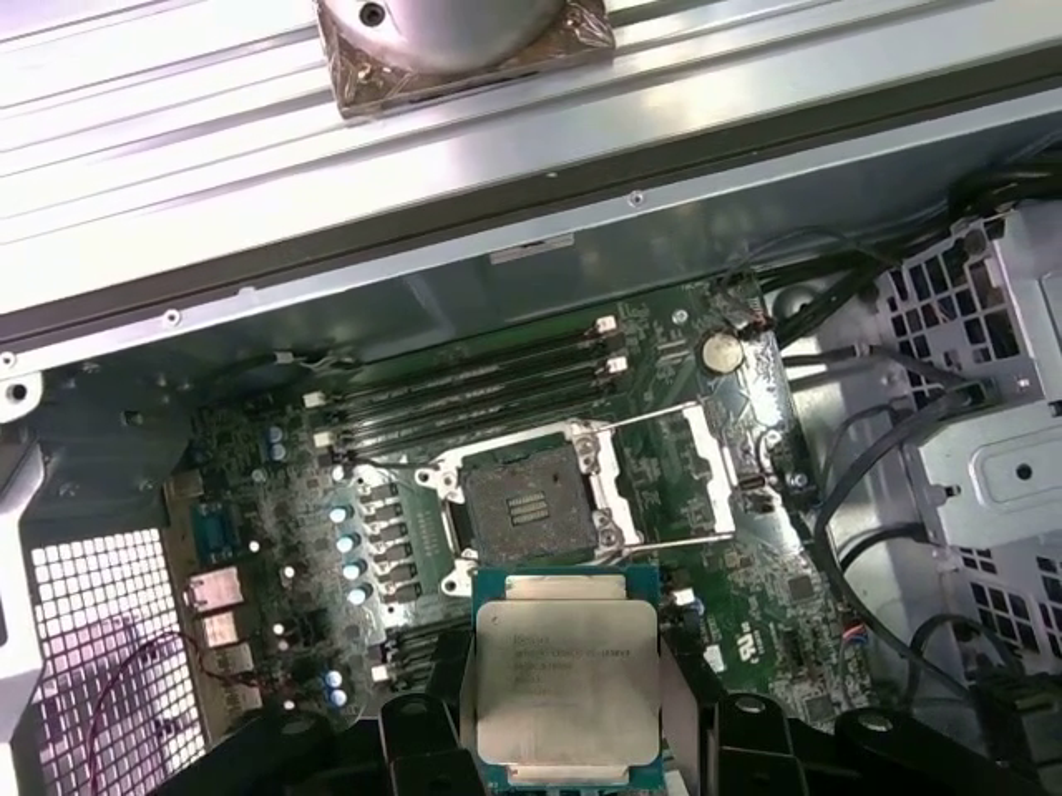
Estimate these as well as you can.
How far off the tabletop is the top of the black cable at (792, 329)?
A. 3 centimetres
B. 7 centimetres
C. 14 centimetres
A. 3 centimetres
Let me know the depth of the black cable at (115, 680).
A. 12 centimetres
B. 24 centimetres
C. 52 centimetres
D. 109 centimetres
B. 24 centimetres
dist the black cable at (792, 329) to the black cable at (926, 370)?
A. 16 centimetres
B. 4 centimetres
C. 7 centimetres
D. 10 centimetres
C. 7 centimetres
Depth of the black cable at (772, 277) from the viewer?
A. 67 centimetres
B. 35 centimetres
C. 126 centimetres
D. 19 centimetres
B. 35 centimetres
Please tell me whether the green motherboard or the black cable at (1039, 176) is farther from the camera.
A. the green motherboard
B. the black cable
A. the green motherboard
